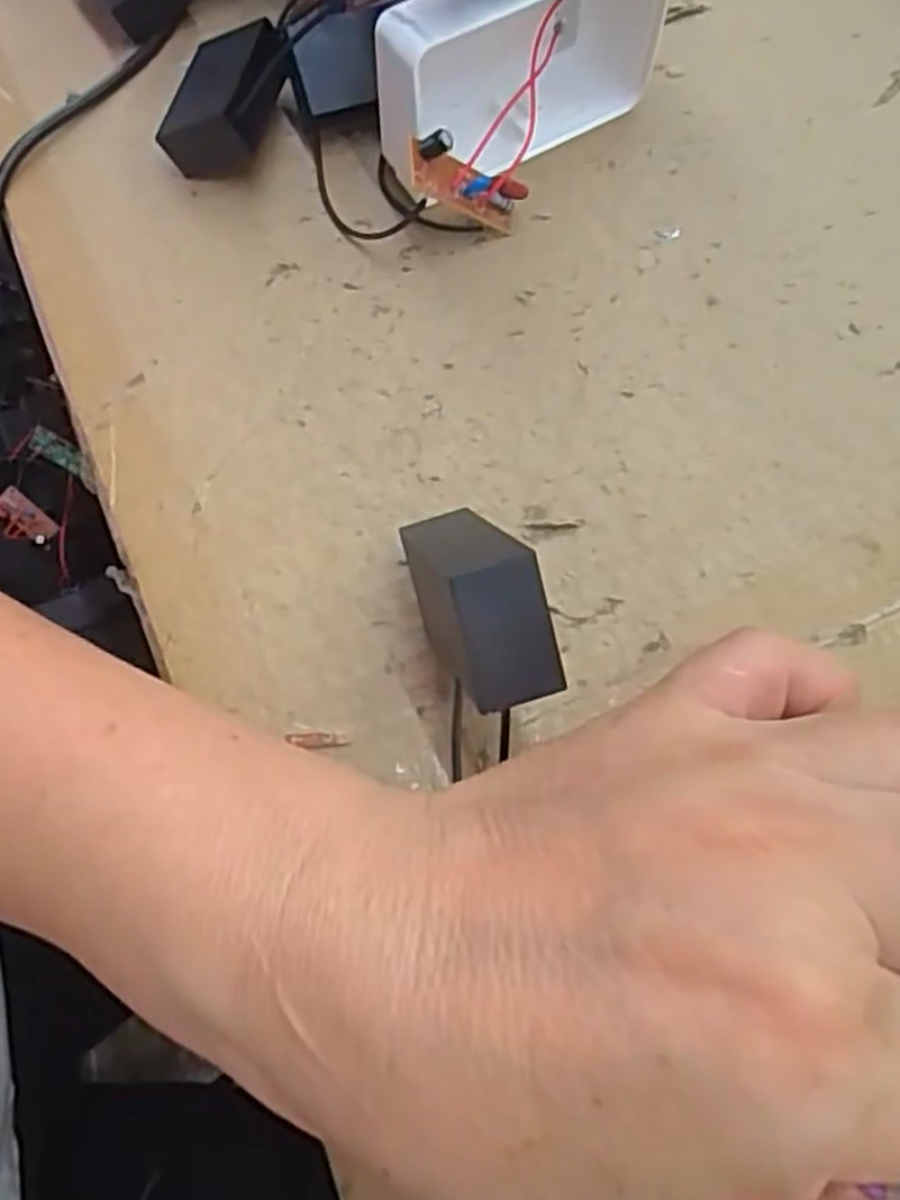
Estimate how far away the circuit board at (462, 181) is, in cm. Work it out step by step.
Opposite edges: (412, 143), (521, 201)
Physical size ≈ 3.6 cm
Apparent size = √((521 − 412)² + (201 − 143)²) = 123 px
Focal length ≈ 890 px
Depth = focal length × physical size / apparent size = 890 × 3.6 / 123 = 26.0 cm
